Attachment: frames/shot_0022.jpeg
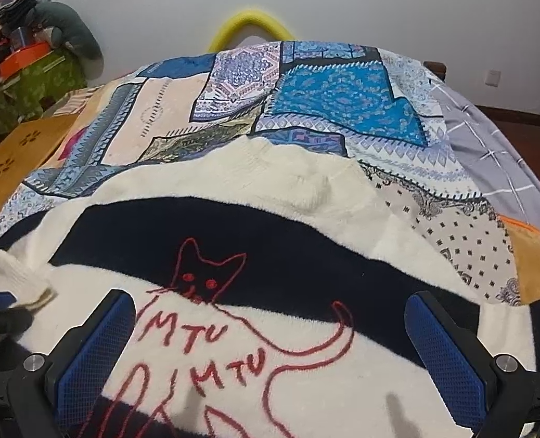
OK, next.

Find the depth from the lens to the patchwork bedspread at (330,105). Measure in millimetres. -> roughly 519 millimetres
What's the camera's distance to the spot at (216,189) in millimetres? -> roughly 295 millimetres
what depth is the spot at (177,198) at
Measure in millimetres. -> roughly 293 millimetres
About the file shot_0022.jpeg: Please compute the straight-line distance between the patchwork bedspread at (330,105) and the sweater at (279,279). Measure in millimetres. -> roughly 380 millimetres
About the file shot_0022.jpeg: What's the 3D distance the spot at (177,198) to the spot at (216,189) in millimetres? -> roughly 39 millimetres
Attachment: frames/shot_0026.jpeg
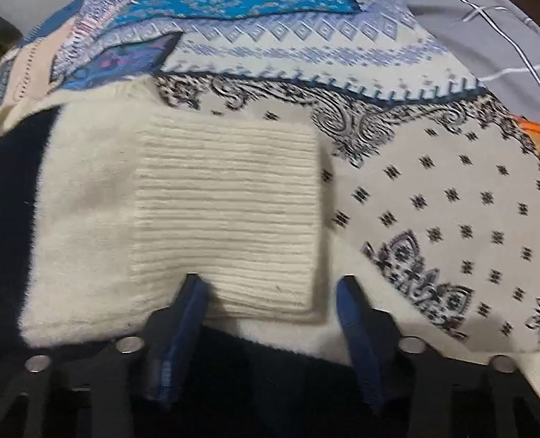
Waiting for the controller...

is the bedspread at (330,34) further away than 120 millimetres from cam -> yes
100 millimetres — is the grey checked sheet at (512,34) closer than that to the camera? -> no
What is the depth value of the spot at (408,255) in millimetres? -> roughly 136 millimetres
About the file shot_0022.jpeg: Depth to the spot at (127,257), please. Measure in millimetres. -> roughly 252 millimetres
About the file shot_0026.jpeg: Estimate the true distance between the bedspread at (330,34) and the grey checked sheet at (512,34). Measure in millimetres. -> roughly 183 millimetres
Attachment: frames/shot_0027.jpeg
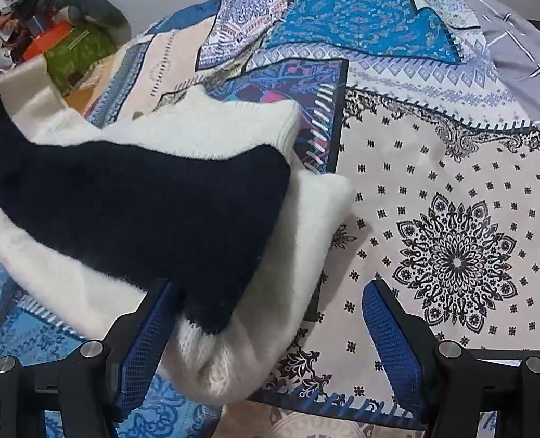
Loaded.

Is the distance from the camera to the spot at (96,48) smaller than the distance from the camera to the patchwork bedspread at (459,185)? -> no
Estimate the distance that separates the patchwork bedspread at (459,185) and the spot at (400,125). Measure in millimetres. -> roughly 70 millimetres
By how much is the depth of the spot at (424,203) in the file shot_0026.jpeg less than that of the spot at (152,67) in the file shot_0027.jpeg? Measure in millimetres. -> 459 millimetres
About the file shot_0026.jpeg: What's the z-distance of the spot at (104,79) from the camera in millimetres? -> roughly 181 millimetres
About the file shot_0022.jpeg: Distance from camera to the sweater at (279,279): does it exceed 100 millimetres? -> yes
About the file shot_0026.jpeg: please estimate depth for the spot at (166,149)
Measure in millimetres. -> roughly 123 millimetres
